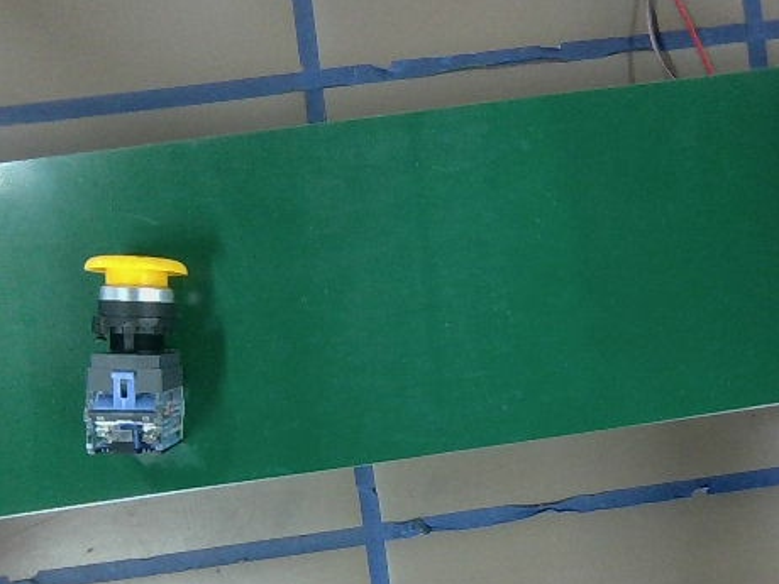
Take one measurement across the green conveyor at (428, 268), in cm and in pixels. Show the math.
Physical span ≈ 14.7 cm
Edges: (409, 116), (452, 448)
Apparent span = √((452 - 409)² + (448 - 116)²) = 335 px
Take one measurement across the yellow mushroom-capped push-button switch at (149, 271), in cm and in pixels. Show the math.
Physical span ≈ 4.1 cm
Edges: (90, 271), (187, 271)
Apparent span = 187 - 90 = 97 px
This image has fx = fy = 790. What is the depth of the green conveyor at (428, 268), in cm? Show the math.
Depth = focal length · physical span / apparent span = 790 · 14.7 / 335 = 34.7 cm
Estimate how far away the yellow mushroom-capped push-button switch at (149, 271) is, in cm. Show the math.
Depth = focal length · physical span / apparent span = 790 · 4.1 / 97 = 33.4 cm
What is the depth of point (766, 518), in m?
0.43
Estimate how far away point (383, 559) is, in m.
0.42
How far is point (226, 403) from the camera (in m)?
0.34
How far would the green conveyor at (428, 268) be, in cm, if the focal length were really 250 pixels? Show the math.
Depth = focal length · physical span / apparent span = 250 · 14.7 / 335 = 11.0 cm
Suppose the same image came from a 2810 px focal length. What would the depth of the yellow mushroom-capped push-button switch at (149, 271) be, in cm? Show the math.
Depth = focal length · physical span / apparent span = 2810 · 4.1 / 97 = 118.8 cm
